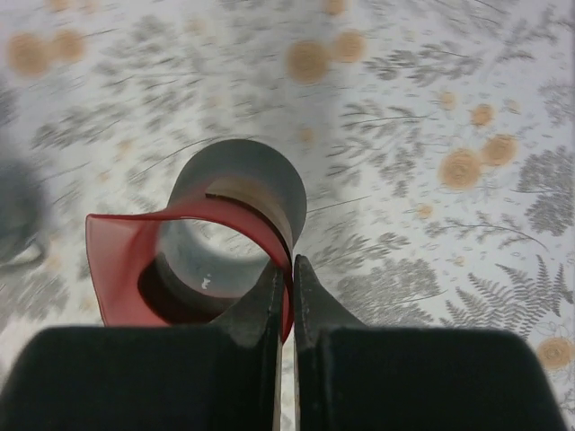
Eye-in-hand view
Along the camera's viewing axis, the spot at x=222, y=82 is 33.2 cm out.
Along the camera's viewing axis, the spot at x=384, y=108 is 33.5 cm out.
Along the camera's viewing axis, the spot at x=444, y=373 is 3.1 cm out.
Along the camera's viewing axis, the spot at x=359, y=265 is 36.9 cm out.
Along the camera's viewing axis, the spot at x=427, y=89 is 33.1 cm out.
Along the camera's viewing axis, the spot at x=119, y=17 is 32.1 cm out.
